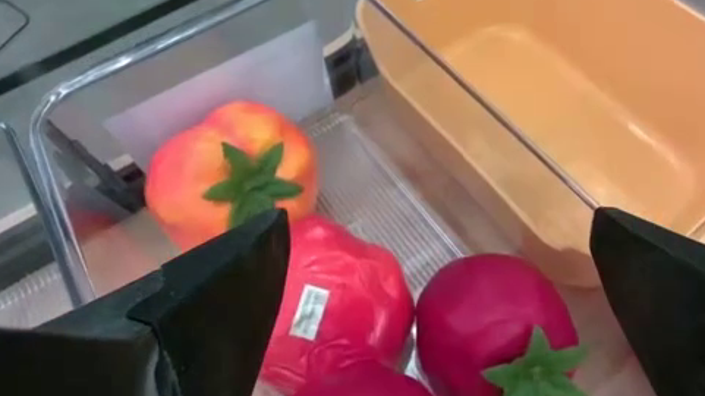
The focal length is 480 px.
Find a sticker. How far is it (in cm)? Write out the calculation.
Pixel: (312, 304)
Edge pixels: (301, 337), (317, 288)
Apparent size = √((317 − 301)² + (337 − 288)²) = 52 px
True size ≈ 1.9 cm
Depth = focal length × true size ÷ apparent size = 480 × 1.9 ÷ 52 = 17.5 cm
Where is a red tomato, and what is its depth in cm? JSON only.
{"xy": [345, 314], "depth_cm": 18.2}
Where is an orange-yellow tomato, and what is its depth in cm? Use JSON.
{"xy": [189, 166], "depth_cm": 20.9}
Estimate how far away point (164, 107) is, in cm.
23.3
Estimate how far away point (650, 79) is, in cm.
28.2
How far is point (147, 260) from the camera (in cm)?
26.5
